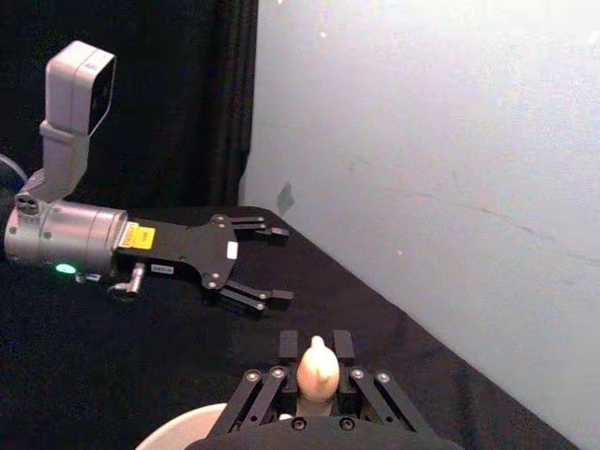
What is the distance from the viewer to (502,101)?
1.296 feet

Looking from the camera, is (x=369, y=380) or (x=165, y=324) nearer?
(x=369, y=380)

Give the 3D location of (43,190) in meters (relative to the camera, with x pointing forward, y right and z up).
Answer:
(0.258, -0.180, 0.024)

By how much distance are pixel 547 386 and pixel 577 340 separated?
2.43 inches

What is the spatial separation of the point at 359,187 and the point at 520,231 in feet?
0.856

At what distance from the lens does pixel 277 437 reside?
9.2 centimetres

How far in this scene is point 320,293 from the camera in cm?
54.1

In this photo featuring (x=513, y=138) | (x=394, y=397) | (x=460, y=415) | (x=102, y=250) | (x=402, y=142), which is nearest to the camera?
(x=394, y=397)

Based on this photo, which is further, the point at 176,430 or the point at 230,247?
the point at 230,247

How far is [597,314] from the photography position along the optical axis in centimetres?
33.6

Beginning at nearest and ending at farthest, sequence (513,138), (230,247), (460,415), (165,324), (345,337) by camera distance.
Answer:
(345,337) < (230,247) < (460,415) < (513,138) < (165,324)

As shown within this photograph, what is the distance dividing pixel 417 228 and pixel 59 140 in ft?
1.385

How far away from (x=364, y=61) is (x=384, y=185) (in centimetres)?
19.7

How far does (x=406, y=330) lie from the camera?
0.479 m

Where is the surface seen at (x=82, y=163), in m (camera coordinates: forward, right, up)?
(0.259, -0.152, 0.044)

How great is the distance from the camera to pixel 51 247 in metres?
0.277

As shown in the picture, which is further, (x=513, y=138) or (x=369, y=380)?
(x=513, y=138)

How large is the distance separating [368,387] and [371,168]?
0.480 metres

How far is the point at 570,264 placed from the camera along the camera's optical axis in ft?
1.154

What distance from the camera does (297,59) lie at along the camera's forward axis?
728 mm

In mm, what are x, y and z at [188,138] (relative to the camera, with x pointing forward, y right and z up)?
(915, -271, 216)

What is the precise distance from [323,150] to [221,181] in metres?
0.367

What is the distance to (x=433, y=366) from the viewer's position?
0.422 meters
